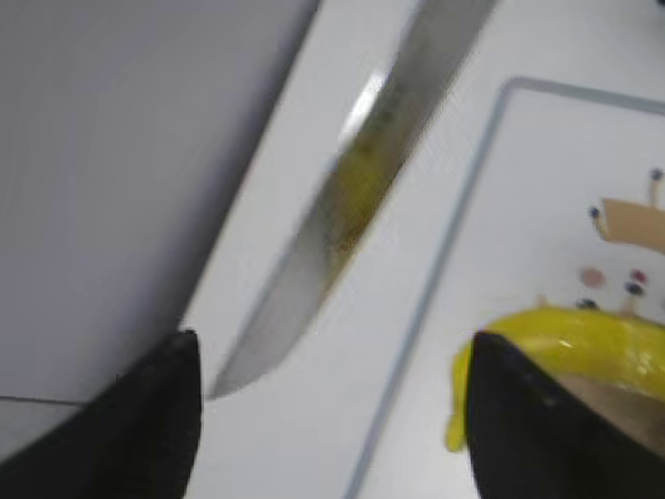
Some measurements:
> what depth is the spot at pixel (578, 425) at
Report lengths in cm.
Approx. 8.7 centimeters
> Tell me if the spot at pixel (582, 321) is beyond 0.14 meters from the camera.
Yes
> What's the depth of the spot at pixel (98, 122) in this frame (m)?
Approx. 0.443 meters
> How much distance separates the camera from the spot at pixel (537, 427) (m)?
Approx. 0.088 meters
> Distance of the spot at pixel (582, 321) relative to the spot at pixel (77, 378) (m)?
Approx. 0.402 meters
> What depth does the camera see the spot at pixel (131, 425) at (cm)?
Approx. 8.6 centimeters
